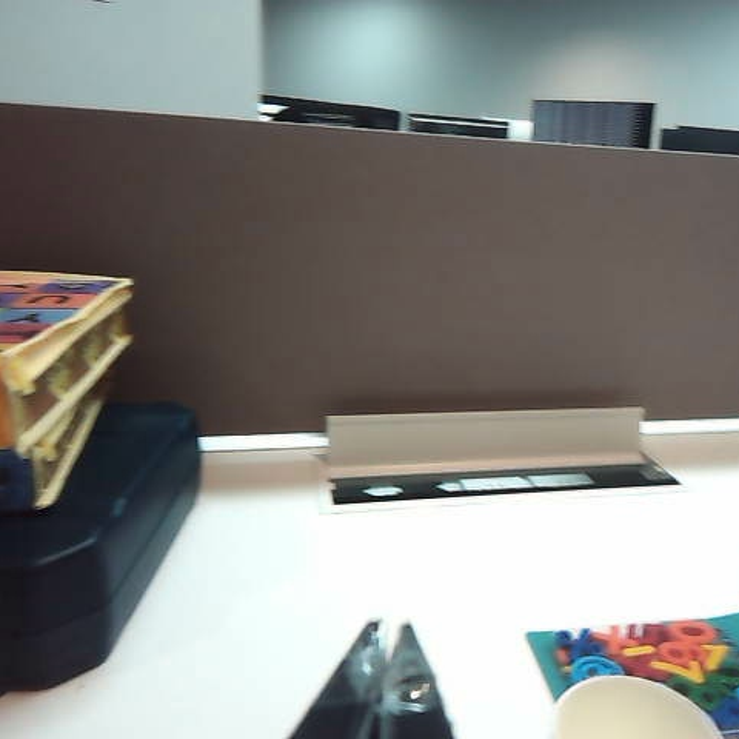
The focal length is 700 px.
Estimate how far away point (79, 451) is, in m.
0.535
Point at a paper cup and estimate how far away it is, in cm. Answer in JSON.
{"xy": [618, 707], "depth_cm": 34.2}
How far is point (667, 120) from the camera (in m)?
4.811
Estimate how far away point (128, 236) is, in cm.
66.1
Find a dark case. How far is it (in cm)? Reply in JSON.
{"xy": [46, 584], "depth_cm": 40.7}
